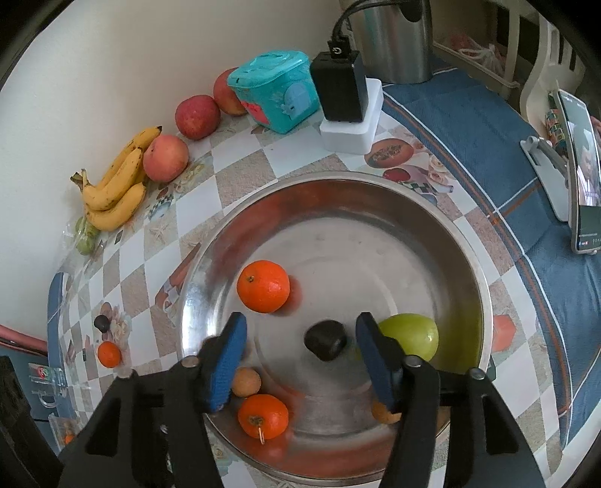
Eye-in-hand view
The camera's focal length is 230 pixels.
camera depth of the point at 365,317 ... 11.3 centimetres
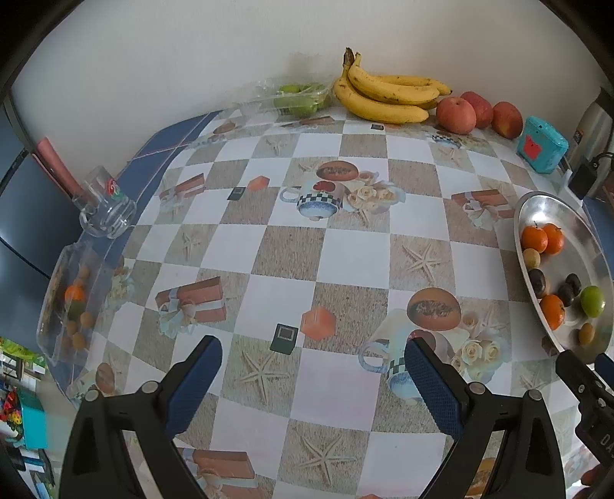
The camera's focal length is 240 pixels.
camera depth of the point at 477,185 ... 24.3 centimetres
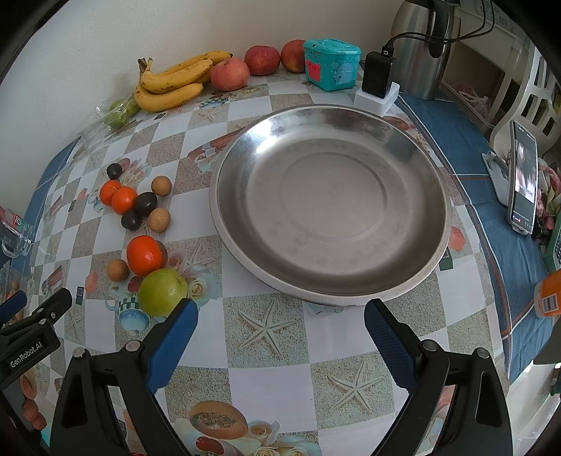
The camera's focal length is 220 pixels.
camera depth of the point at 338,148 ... 23.6 centimetres
